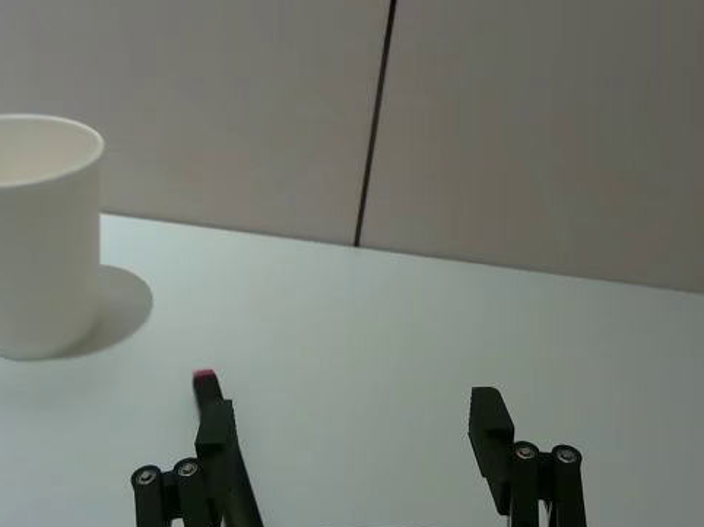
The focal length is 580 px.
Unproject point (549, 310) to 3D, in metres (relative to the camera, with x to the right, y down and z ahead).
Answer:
(0.137, 0.032, 0.403)

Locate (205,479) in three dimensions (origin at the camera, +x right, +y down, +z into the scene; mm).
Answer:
(-37, 54, 145)

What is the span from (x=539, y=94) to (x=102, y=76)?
0.294m

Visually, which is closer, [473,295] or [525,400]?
[525,400]

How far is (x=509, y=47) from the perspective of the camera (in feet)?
1.169

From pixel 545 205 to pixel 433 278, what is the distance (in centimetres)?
9.9

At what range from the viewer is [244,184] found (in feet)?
1.402

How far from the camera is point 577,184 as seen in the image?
1.347 feet

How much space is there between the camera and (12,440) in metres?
0.280

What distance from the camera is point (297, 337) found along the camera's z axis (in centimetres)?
35.8

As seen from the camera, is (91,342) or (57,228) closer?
(57,228)

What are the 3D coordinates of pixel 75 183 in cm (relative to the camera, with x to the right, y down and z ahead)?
(-13.6, -4.0, 27.7)

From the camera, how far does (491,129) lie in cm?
39.0

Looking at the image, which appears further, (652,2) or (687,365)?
(687,365)

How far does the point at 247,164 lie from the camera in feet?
1.369

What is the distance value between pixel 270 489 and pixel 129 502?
6.4cm

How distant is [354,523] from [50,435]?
0.156 m

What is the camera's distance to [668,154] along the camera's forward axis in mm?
392

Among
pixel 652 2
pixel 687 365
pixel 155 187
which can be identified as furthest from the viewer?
pixel 155 187

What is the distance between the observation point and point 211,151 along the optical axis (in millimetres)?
413

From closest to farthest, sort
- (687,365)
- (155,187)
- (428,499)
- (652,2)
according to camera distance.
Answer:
(428,499) < (652,2) < (687,365) < (155,187)

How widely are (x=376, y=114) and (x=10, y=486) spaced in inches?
11.67

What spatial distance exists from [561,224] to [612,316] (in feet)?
0.247
